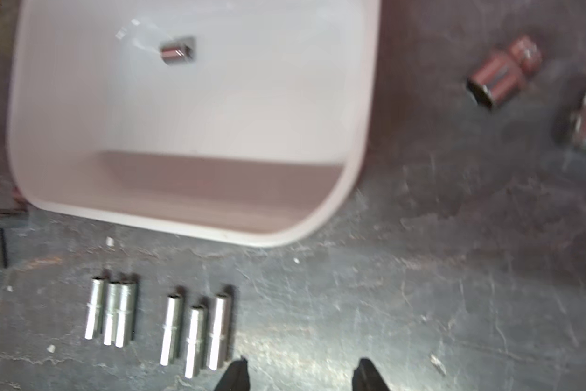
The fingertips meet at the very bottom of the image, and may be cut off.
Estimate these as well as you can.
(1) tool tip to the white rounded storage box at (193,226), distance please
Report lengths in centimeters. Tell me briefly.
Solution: Around 9.2 centimeters, I'd say.
